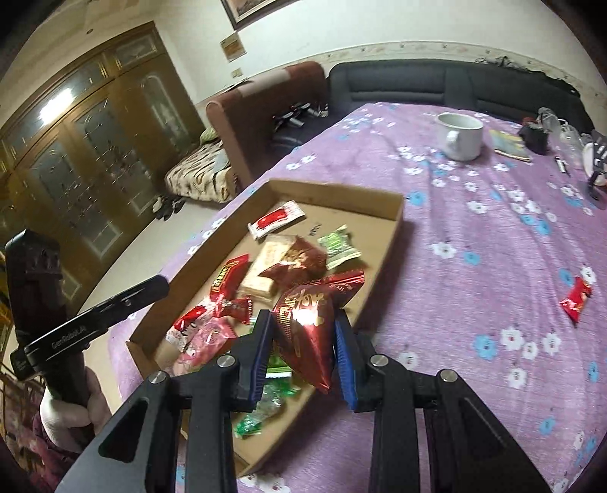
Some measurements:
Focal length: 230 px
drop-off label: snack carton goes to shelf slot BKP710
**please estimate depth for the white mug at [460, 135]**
10.1 inches

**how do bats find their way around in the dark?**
many bats use echolocation, making high-pitched calls and listening for the echoes.

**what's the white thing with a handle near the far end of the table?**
a white mug

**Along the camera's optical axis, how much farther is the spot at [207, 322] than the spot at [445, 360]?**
2.9 inches

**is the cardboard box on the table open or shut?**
it's open at the top, so you can see what's inside.

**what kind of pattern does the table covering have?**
it has white and blue flowers scattered over a purple background.

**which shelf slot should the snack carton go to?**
slot BKP710

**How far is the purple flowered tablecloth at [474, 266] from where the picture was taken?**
7.4 inches

